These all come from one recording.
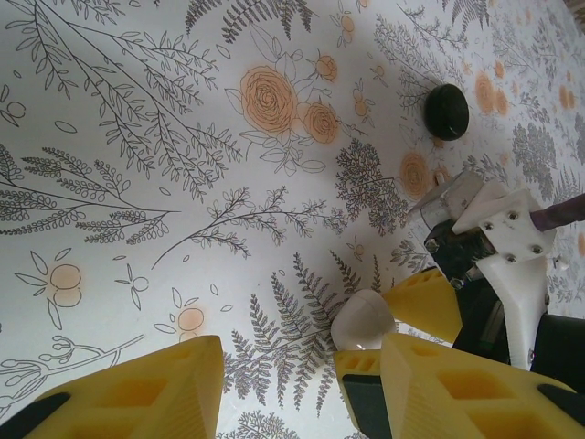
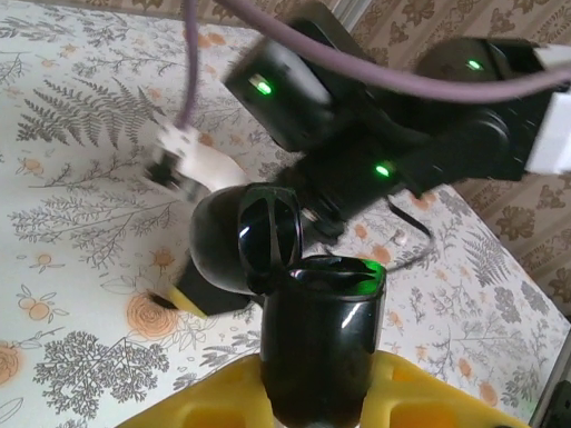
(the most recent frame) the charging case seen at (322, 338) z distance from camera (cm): 6.7
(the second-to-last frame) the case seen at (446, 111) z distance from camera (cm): 29.7
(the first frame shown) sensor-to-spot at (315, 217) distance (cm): 22.7
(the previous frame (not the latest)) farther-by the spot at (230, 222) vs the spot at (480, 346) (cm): 3.4
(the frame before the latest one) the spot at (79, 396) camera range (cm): 6.3
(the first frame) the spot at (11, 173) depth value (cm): 13.5
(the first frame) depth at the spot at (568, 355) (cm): 14.7
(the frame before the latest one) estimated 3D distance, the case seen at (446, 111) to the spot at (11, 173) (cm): 29.5
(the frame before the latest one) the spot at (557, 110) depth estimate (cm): 53.5
